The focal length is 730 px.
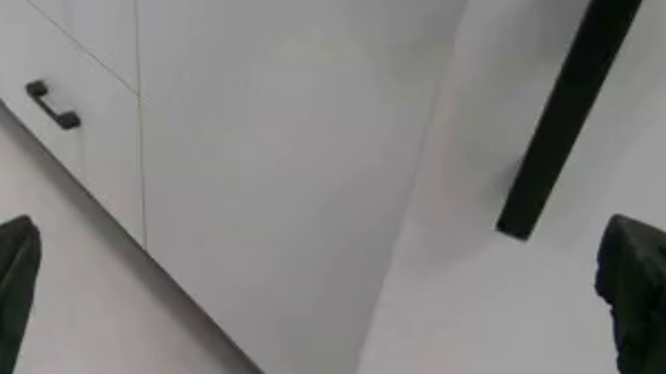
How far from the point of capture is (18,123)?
1.159 meters

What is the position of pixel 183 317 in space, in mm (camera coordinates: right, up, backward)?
(-191, -165, -902)

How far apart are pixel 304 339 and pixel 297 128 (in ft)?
0.677

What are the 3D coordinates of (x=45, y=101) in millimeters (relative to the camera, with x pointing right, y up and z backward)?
(-365, 108, -908)

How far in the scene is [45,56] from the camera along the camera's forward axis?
2.808ft

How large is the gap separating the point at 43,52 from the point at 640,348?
0.860 metres

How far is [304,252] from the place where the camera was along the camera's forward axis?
59.3cm

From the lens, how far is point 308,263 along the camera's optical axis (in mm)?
593

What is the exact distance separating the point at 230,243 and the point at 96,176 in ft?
0.916

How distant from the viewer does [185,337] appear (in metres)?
0.878

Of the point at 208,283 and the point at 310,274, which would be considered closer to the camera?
the point at 310,274

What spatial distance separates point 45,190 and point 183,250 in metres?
0.389

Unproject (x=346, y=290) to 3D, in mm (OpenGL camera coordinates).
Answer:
(9, -82, -569)

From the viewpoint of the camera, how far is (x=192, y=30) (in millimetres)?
600

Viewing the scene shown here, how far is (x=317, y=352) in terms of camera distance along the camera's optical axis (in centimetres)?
63.6

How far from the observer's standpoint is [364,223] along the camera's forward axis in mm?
522

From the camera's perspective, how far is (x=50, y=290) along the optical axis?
0.919 metres

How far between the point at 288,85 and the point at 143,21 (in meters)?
0.199

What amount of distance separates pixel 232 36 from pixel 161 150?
19.9cm
